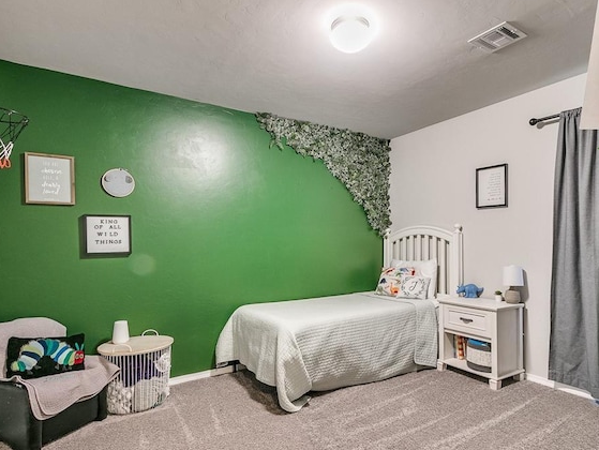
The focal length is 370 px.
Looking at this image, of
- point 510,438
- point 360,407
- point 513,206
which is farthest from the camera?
point 513,206

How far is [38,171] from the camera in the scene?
101 inches

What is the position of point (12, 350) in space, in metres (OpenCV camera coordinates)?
(-1.71, 0.75, 2.18)

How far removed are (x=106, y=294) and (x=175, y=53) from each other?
5.86 ft

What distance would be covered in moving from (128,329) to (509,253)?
3.19m

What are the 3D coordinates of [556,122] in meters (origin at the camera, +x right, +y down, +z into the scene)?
(2.01, -0.80, 2.98)

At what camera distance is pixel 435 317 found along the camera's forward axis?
340 cm

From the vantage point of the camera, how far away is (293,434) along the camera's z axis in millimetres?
2208

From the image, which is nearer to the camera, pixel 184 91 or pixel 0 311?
pixel 0 311

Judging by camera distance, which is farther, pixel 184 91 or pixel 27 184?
pixel 184 91

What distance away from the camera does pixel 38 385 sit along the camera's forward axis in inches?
79.9

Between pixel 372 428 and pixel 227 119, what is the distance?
270 cm

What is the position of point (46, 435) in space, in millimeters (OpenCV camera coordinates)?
(-1423, 1185, 2051)

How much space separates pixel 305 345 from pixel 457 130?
258 cm

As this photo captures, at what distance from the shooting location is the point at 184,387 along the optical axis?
9.63 feet

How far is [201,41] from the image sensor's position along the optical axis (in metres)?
2.29

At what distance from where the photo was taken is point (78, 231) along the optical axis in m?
2.70

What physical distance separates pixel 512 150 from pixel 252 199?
233 cm

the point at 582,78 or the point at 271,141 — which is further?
the point at 271,141

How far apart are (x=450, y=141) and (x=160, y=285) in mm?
3052

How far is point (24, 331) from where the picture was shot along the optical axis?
7.56 feet

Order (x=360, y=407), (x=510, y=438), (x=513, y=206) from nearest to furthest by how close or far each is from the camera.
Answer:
(x=510, y=438) < (x=360, y=407) < (x=513, y=206)

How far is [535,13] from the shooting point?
2.06 metres
